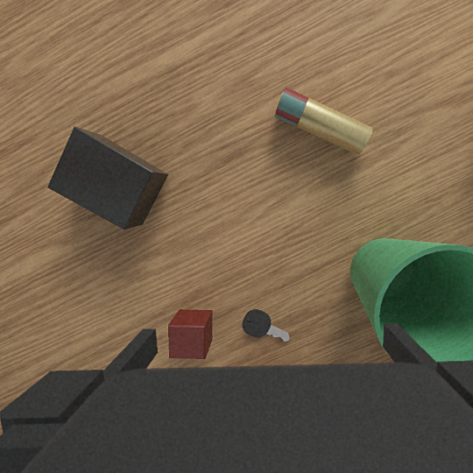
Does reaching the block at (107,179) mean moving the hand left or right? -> left
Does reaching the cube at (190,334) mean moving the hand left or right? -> left
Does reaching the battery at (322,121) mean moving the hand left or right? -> right
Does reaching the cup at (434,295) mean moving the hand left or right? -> right
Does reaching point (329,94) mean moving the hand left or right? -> right
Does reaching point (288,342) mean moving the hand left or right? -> right
